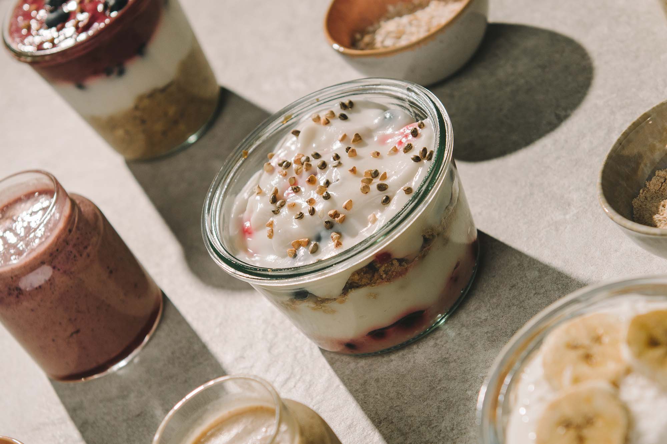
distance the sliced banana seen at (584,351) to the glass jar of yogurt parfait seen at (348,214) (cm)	10.5
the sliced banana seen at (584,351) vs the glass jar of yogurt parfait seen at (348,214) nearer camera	sliced banana
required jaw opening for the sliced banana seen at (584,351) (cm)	2.8
